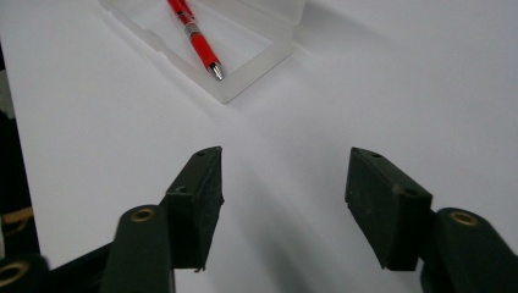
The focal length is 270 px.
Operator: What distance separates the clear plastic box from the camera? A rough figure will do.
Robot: 22 cm
